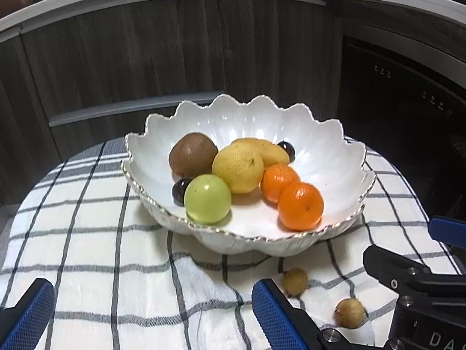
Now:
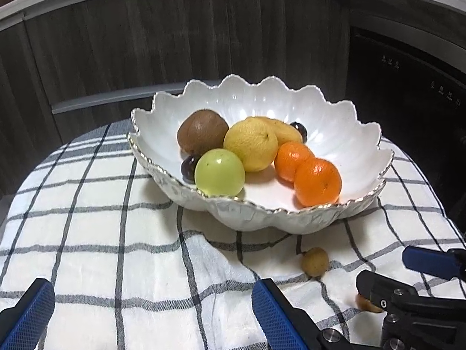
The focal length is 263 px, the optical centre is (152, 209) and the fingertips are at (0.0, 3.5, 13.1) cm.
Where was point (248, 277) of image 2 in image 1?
[231, 296]
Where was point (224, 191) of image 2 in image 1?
[211, 216]
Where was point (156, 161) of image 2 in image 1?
[147, 187]
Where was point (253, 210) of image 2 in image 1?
[233, 239]
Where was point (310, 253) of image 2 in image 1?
[291, 273]
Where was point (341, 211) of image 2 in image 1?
[320, 236]
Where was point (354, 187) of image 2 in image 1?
[336, 207]
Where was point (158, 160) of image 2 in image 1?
[150, 185]
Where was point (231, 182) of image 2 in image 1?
[218, 207]
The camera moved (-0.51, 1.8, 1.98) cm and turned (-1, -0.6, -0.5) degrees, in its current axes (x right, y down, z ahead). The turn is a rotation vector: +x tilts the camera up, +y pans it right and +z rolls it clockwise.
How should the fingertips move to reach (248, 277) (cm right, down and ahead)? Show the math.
Same point in image 1: (231, 296)
Lens distortion: too large to triangulate
Depth ≈ 17.6 cm
Right of the camera ≈ 6.9 cm
Down from the camera ≈ 4.9 cm
Offset = (right, down, depth) - fingertips = (6.9, 4.9, 17.6) - (0.0, 3.5, 13.1) = (6.9, 1.4, 4.5) cm
Between the fingers? no
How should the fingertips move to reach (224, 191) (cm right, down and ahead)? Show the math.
Same point in image 1: (211, 216)
Lens distortion: small
With the camera's turn undone = (211, 216) rotated by (1, 0.6, 0.5) degrees = (214, 212)
Disparity in y = 212 - 191 = 21 px
Pixels from centre = 212 - 209 = 3 px
Depth = (focal length · move down - pixels from centre · move ahead) / disparity = (263 · 1.8 - 3 · 1.98) / 21 = (473.4 - 5.94) / 21 = 467.46 / 21 = 22.3 cm
Right of the camera ≈ 6.3 cm
Down from the camera ≈ -1.5 cm
Offset = (right, down, depth) - fingertips = (6.3, -1.5, 22.3) - (0.0, 3.5, 13.1) = (6.3, -5.0, 9.2) cm
Between the fingers? no
